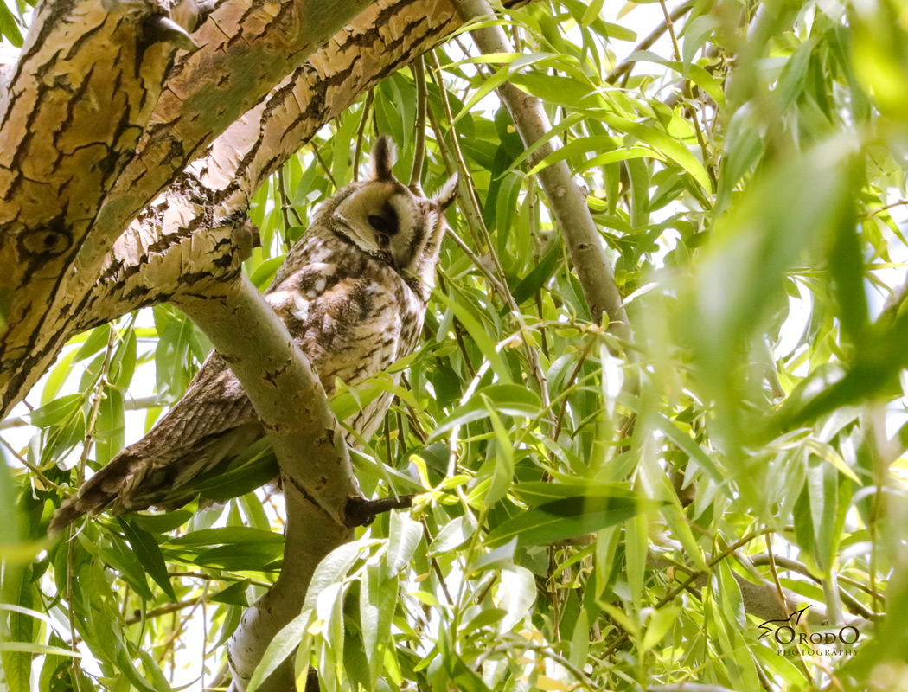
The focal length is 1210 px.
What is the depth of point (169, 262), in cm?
62.5
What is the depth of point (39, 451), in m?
0.891
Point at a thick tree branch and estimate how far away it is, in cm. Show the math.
Location: (293, 450)
Edge pixels: (246, 278), (290, 686)
Size in pixels = sqrt((290 - 246)^2 + (686 - 278)^2) = 410 px
Physical size ≈ 24.4 cm
Depth = focal length * physical size / size in pixels = 1210 * 24.4 / 410 = 72.0 cm
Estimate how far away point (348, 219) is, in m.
1.047
